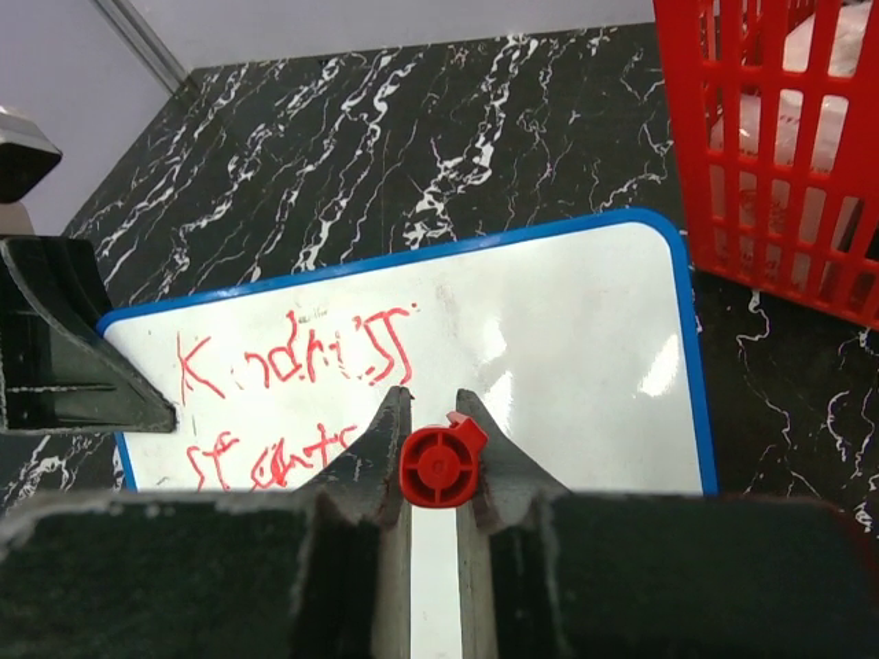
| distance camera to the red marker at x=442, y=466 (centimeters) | 9.4 |
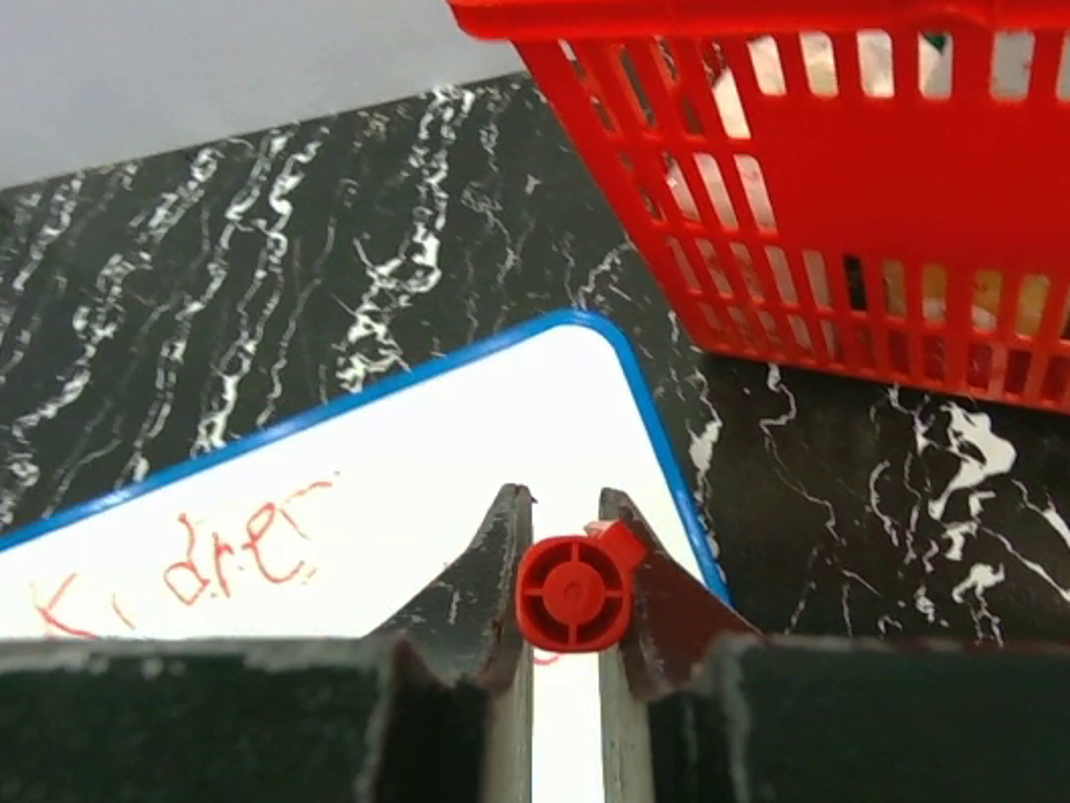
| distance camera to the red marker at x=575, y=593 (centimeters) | 9.4 |
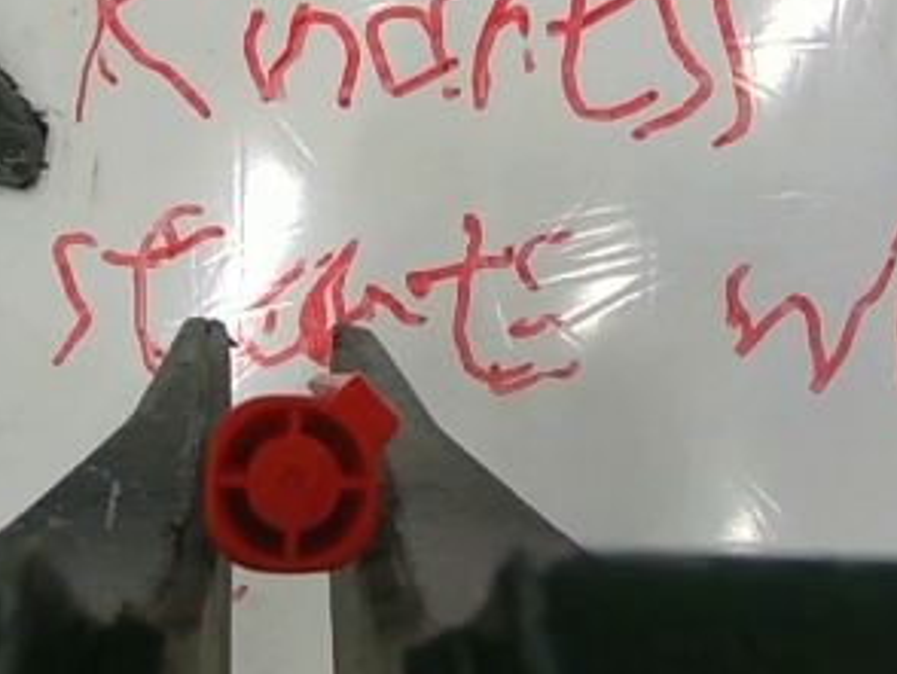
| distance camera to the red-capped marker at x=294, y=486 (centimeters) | 9.3 |
